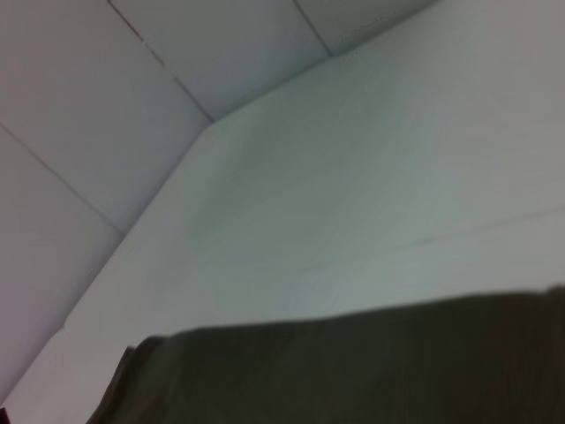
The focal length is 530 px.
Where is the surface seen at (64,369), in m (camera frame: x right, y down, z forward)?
(-0.322, 0.224, 0.778)

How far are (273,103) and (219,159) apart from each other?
0.517 ft

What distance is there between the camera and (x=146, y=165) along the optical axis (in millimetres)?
1135

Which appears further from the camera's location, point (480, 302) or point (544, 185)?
point (544, 185)

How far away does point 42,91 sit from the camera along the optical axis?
99.3 cm

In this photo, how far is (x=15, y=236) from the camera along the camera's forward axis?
36.20 inches

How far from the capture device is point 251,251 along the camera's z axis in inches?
25.96

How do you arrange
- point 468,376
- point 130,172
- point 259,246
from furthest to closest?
point 130,172
point 259,246
point 468,376

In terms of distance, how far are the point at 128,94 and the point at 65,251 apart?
35.8 centimetres

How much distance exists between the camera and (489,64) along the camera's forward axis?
24.21 inches

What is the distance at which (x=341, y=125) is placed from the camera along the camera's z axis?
0.762 m

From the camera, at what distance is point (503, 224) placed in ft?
1.358

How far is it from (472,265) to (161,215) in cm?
70.6

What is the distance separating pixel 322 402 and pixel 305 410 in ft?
0.053

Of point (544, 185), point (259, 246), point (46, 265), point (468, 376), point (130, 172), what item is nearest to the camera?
point (468, 376)

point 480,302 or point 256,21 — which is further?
point 256,21

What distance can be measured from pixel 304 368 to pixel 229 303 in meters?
0.183

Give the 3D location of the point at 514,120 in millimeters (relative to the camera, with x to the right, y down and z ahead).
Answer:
(212, -87, 504)

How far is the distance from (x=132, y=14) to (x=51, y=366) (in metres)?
0.709

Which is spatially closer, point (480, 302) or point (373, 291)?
point (480, 302)

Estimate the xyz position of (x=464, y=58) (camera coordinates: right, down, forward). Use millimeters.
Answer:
(219, -192, 666)

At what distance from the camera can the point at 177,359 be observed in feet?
1.908

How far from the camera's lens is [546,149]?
1.464 ft
